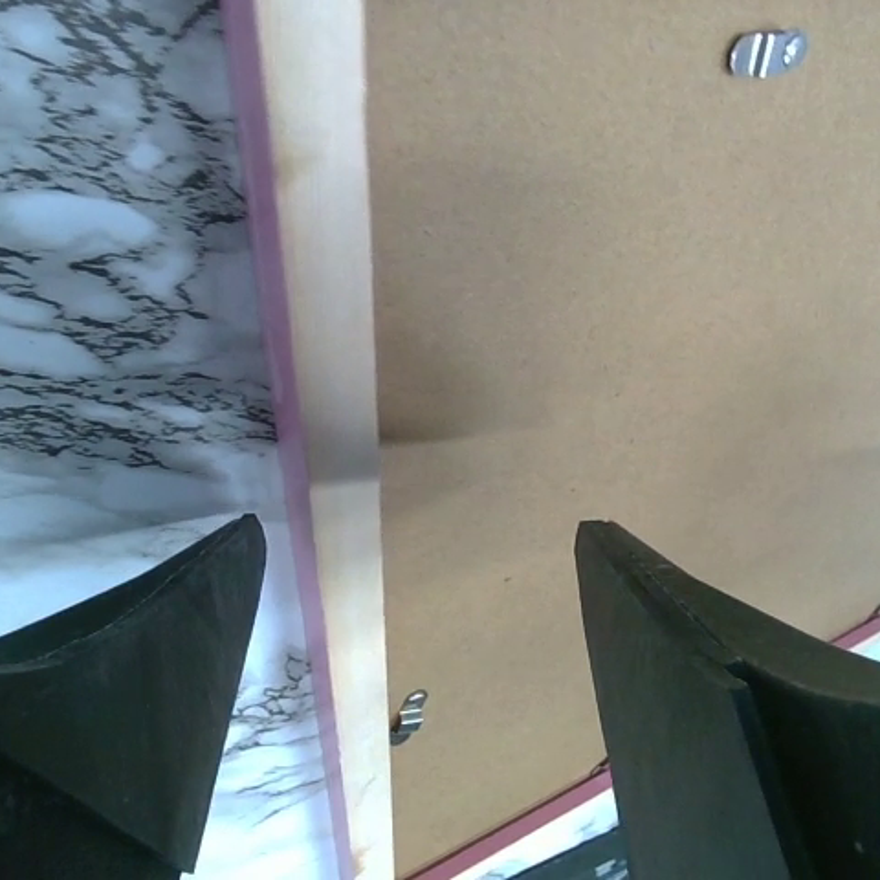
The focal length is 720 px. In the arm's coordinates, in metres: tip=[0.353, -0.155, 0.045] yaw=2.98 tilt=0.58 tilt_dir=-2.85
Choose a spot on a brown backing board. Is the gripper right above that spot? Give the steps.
Brown backing board: at (717, 312)
Where the gripper would land: (381, 483)
Error right in the picture ≈ 0.096 m
Error up in the picture ≈ 0.021 m
Picture right, in the arm's axes = (cos(yaw), sin(yaw)) = (cos(2.98), sin(2.98)) = (-0.987, 0.161)
Picture up, in the arm's axes = (-sin(yaw), cos(yaw)) = (-0.161, -0.987)
Move = error right * picture right + error up * picture up = 0.096 * (-0.987, 0.161) + 0.021 * (-0.161, -0.987) = (-0.098, -0.005) m
Target = tip + move = (0.353, -0.155) + (-0.098, -0.005) = (0.255, -0.160) m
Length of the move = sqrt((-0.098)^2 + (-0.005)^2) = 0.098 m
Lined up (within 0.02 m)? 0.098 >= 0.02, so no
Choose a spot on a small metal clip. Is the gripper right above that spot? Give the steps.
Small metal clip: at (407, 723)
Where the gripper would land: (381, 483)
Error right in the picture ≈ 0.002 m
Error up in the picture ≈ -0.101 m
Picture right, in the arm's axes = (cos(yaw), sin(yaw)) = (cos(2.98), sin(2.98)) = (-0.987, 0.161)
Picture up, in the arm's axes = (-sin(yaw), cos(yaw)) = (-0.161, -0.987)
Move = error right * picture right + error up * picture up = 0.002 * (-0.987, 0.161) + (-0.101) * (-0.161, -0.987) = (0.014, 0.100) m
Target = tip + move = (0.353, -0.155) + (0.014, 0.100) = (0.367, -0.055) m
Length of the move = sqrt(0.014^2 + 0.100^2) = 0.101 m
Lined up (within 0.02 m)? 0.101 >= 0.02, so no
